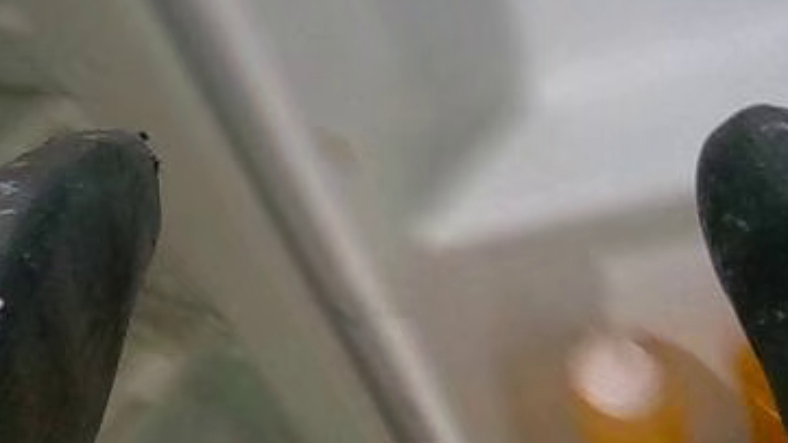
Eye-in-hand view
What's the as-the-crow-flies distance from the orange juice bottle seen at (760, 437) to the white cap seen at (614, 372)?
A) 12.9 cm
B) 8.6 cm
B)
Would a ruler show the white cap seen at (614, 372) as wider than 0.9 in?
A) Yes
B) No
A)
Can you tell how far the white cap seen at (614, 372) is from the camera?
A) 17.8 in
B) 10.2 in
A)
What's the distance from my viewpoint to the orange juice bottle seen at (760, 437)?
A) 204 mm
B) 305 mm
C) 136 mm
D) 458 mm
D)
